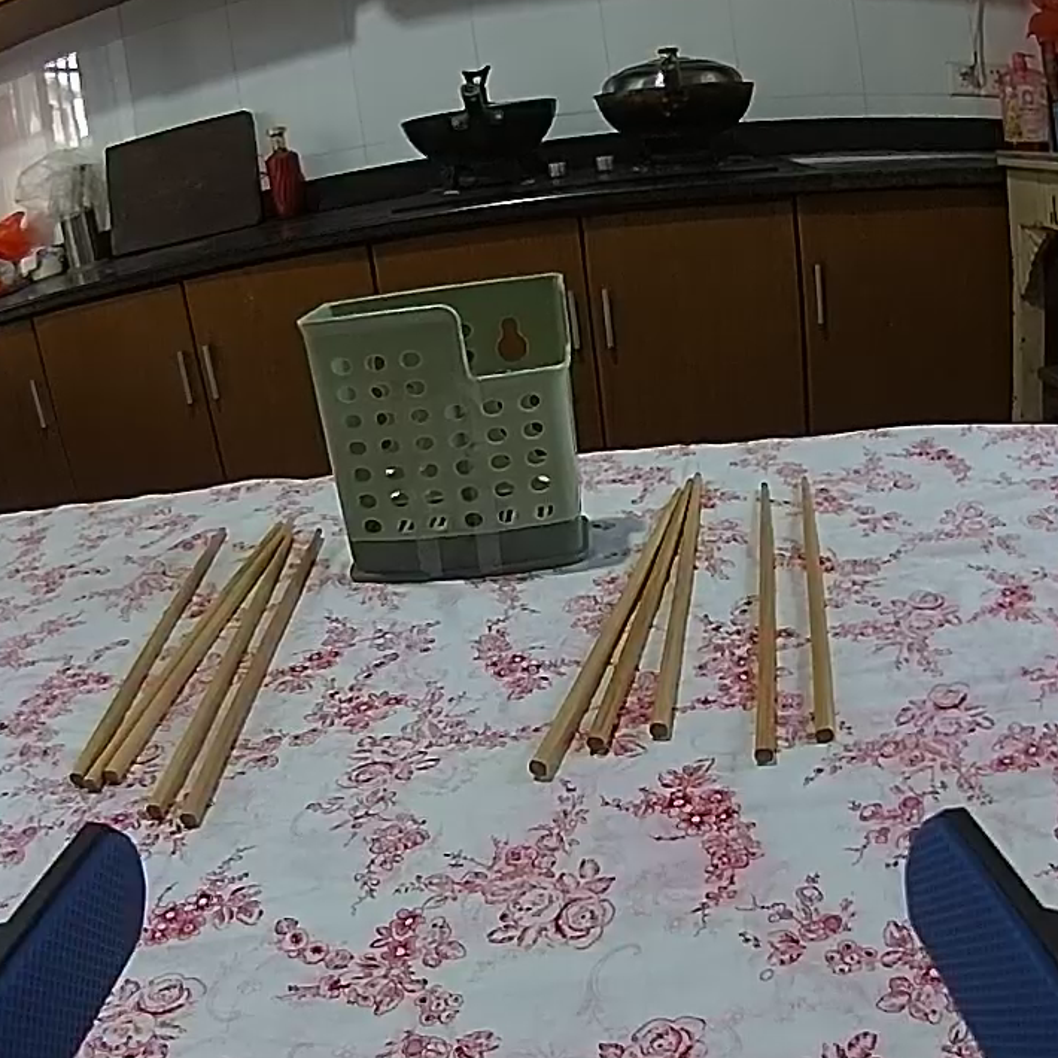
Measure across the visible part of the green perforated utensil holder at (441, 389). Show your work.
Real size ~ 12.6 cm
Opposite edges: (329, 448), (573, 417)
Size in the image = sqrt((573 - 329)**2 + (448 - 417)**2) = 246 px
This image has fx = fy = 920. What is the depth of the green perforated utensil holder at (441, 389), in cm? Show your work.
Distance = focal length * real size / size in the image = 920 * 12.6 / 246 = 47.1 cm
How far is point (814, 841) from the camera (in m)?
0.275
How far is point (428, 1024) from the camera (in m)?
0.230
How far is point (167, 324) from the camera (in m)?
1.658
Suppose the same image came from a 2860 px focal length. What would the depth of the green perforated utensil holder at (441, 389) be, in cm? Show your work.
Distance = focal length * real size / size in the image = 2860 * 12.6 / 246 = 146.5 cm
